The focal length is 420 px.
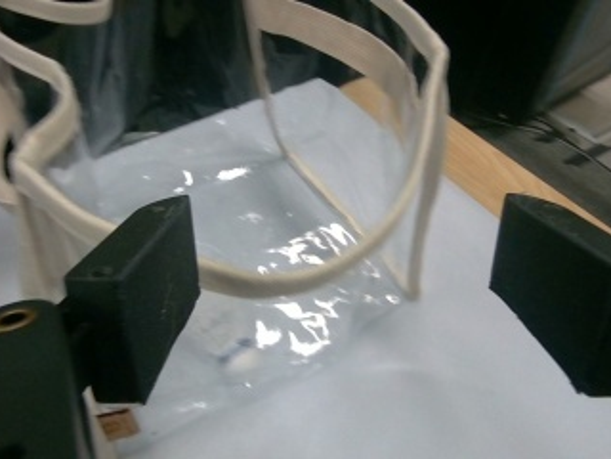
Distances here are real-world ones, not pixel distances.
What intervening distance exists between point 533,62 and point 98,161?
4.830ft

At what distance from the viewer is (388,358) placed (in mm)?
301

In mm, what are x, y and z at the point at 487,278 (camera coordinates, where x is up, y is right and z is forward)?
(-41, 153, 343)

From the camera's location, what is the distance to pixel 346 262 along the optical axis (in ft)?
0.375

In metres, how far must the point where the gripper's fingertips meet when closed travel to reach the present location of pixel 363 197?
0.296

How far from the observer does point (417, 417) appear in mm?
275

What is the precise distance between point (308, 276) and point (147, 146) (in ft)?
1.302

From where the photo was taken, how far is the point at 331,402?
283 mm

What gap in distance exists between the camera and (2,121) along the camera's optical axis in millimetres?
239

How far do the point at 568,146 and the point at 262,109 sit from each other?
4.734 feet

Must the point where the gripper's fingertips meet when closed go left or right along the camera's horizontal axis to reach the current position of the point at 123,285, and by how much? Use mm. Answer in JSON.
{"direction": "left", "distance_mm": 42}

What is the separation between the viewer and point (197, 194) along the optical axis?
0.409 m

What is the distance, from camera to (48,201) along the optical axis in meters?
0.121

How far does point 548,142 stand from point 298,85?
4.421 feet

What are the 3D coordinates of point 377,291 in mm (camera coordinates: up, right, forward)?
(-50, 58, 336)

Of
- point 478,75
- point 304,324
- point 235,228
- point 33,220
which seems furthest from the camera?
point 478,75

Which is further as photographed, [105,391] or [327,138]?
[327,138]

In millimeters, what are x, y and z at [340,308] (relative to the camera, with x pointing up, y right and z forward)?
(-62, 28, 327)

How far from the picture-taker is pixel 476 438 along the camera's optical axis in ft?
0.871

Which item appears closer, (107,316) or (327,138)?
(107,316)

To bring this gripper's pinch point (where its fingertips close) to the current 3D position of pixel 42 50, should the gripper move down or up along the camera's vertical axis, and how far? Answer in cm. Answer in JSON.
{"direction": "up", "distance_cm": 11.9}

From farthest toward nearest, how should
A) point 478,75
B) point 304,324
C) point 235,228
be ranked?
point 478,75 > point 235,228 > point 304,324

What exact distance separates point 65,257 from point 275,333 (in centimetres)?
18.4

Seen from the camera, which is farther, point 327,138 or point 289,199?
point 327,138

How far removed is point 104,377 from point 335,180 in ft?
1.177

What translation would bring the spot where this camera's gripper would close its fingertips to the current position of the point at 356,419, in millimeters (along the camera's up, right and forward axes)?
(-120, 22, 164)

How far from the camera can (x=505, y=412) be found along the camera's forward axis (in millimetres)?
275
